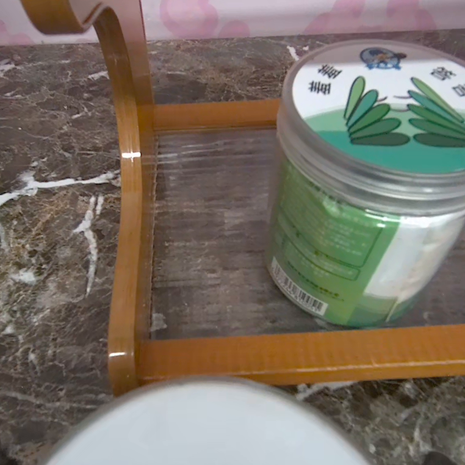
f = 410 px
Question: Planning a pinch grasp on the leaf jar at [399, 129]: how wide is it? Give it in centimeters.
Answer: 7.7 cm

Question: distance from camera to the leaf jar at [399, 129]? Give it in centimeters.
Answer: 13.7 cm

